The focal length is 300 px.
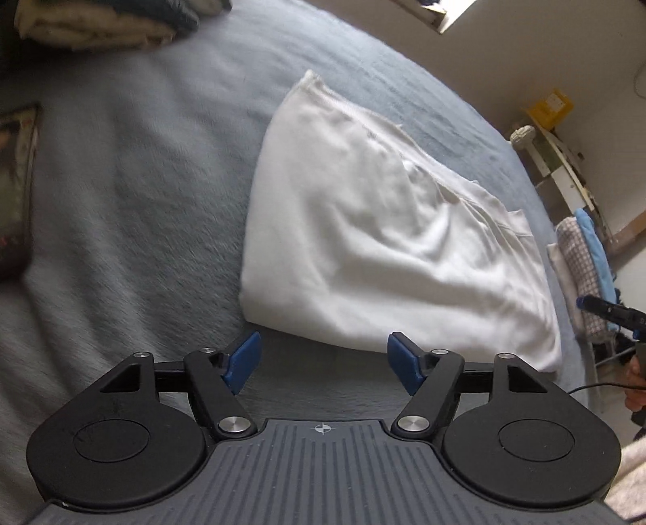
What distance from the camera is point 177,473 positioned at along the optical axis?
0.04m

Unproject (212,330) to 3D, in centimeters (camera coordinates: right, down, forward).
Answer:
(-6.2, 3.7, 15.7)

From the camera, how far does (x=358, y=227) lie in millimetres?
229

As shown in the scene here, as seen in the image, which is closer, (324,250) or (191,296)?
(191,296)

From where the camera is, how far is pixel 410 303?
23.6 centimetres

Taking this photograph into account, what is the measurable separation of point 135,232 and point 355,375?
0.545 feet

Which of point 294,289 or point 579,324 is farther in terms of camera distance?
point 579,324

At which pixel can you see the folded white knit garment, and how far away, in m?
(387, 242), 0.242 m

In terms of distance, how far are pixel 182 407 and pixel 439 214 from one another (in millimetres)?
309

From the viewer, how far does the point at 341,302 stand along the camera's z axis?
0.652 ft

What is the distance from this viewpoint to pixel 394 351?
125 mm

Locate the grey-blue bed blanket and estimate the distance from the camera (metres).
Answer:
(141, 201), 0.163 metres

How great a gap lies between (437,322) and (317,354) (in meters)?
0.12

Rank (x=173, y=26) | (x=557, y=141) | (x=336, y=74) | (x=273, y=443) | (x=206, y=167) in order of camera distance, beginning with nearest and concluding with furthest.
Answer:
(x=273, y=443) → (x=206, y=167) → (x=173, y=26) → (x=336, y=74) → (x=557, y=141)

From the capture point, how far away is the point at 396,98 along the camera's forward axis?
474 millimetres

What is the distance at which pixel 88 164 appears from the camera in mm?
151

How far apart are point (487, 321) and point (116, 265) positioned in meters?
0.33

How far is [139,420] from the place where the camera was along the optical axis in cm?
5.5

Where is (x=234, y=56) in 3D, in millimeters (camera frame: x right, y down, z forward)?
(-110, -255, 294)
